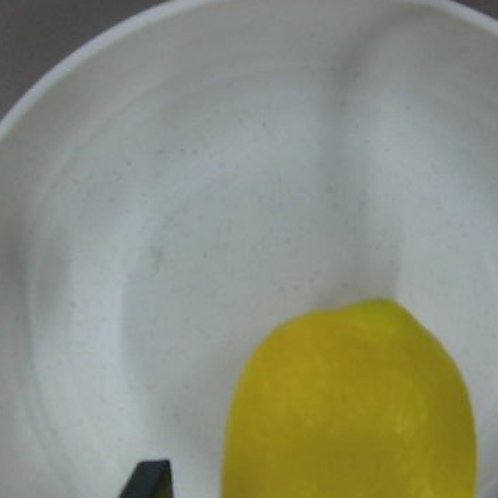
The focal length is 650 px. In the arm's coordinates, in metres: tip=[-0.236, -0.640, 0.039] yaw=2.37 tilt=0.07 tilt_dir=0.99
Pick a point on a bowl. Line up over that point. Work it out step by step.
Bowl: at (266, 150)
Spot straight below the gripper: (364, 470)
Error right in the image ≈ -0.023 m
Error up in the image ≈ 0.078 m
Image right, in the arm's axes = (cos(yaw), sin(yaw)) = (cos(2.37), sin(2.37)) = (-0.717, 0.697)
Image up, in the arm's axes = (-sin(yaw), cos(yaw)) = (-0.697, -0.717)
Move = error right × image right + error up × image up = -0.023 × (-0.717, 0.697) + 0.078 × (-0.697, -0.717) = (-0.038, -0.072) m
Target = tip + move = (-0.236, -0.640) + (-0.038, -0.072) = (-0.274, -0.712) m
Length of the move = √((-0.038)² + (-0.072)²) = 0.081 m
Lined up to begin with (within 0.02 m)? 0.081 ≥ 0.02, so no
